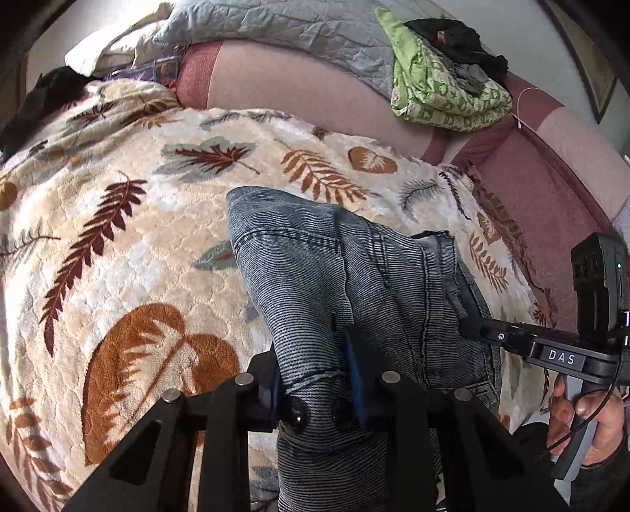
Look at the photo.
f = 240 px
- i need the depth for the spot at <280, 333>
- ~10.1 cm
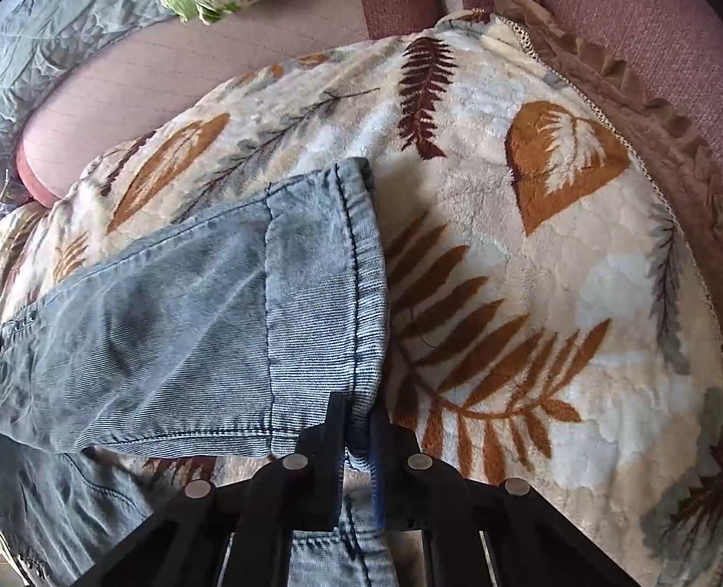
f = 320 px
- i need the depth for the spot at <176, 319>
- ~17.4 cm
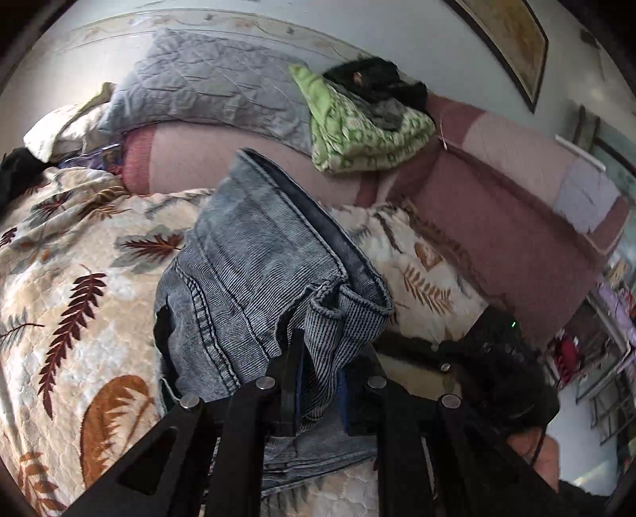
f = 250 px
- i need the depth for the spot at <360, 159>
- ~62.6 cm
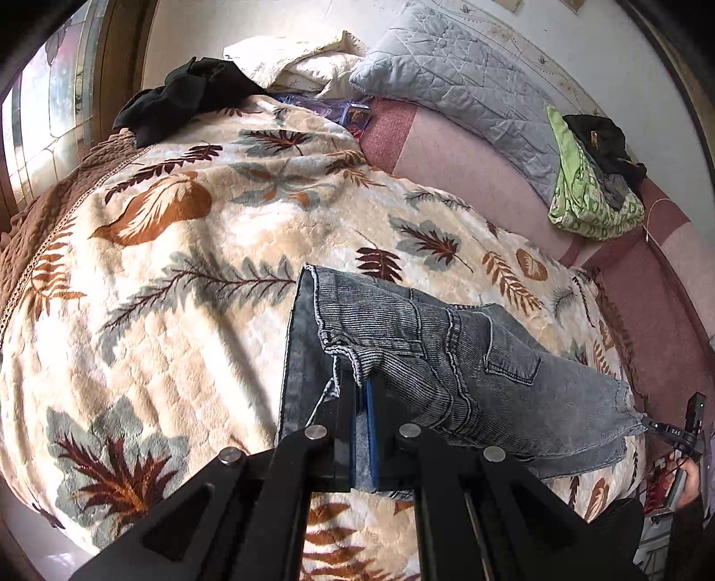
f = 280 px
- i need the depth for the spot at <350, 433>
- ~7.9 cm
